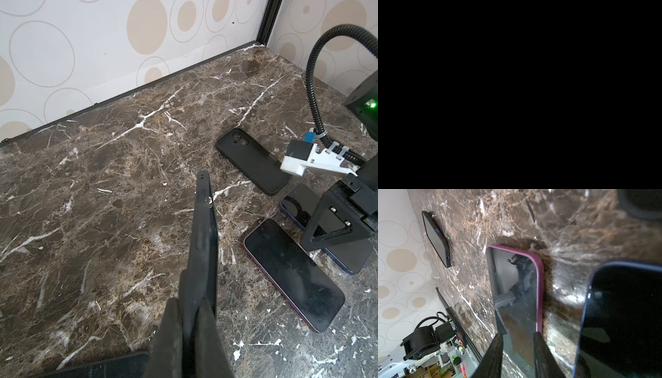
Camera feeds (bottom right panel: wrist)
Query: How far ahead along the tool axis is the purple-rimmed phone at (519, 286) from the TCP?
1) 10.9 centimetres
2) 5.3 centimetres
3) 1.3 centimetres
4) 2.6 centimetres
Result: 4) 2.6 centimetres
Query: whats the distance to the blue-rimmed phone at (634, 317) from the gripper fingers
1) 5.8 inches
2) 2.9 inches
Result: 2) 2.9 inches
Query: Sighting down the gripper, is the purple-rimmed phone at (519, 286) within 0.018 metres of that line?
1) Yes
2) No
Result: 2) No
